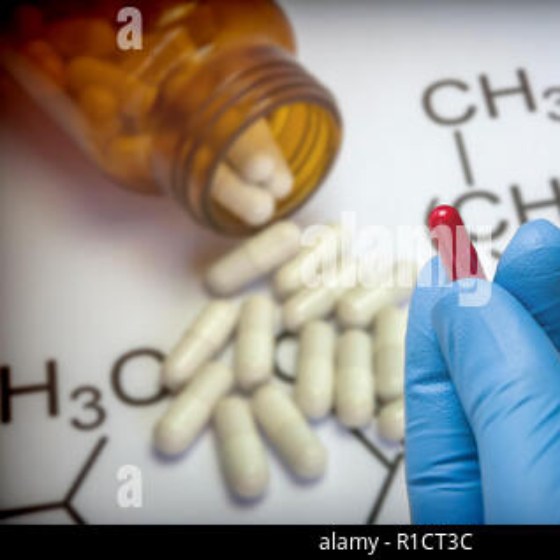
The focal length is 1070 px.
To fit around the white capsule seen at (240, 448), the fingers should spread 0.3 in.
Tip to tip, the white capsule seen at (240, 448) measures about 0.7 in.
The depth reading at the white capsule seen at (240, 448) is 7.7 in.
